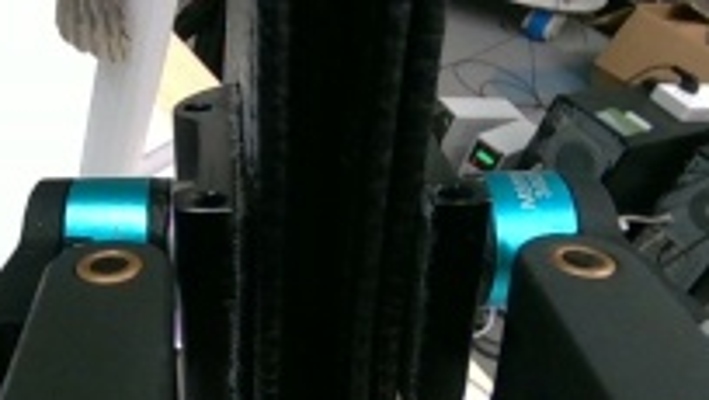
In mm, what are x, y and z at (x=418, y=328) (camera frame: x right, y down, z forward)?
(7, 15, 92)

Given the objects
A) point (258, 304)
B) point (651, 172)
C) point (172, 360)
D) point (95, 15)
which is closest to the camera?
point (172, 360)

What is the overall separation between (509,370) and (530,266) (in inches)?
0.49

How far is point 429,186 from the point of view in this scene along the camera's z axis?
91mm

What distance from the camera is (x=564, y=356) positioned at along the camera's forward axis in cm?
6.9

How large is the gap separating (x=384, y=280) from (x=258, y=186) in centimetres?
1.8

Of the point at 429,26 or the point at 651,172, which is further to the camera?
the point at 651,172

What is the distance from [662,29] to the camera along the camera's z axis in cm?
235.5

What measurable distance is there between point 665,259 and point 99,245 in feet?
5.27

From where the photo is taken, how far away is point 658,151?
145.9cm

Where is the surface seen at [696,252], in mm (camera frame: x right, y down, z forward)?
(629, 97, 1516)

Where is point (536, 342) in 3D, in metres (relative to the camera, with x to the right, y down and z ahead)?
(0.017, 0.014, 0.076)

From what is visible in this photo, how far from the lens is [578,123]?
1.45 meters

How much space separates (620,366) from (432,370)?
0.106 ft

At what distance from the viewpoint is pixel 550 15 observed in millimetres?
2825

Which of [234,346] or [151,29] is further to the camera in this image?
[151,29]

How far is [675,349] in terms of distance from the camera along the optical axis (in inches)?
2.66

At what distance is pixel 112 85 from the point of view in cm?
21.7

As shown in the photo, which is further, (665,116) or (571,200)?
(665,116)

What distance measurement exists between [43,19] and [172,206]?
1.453ft

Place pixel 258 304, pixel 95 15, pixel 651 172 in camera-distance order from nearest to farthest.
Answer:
1. pixel 258 304
2. pixel 95 15
3. pixel 651 172

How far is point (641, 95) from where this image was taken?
1591mm

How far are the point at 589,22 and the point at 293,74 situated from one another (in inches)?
127.03
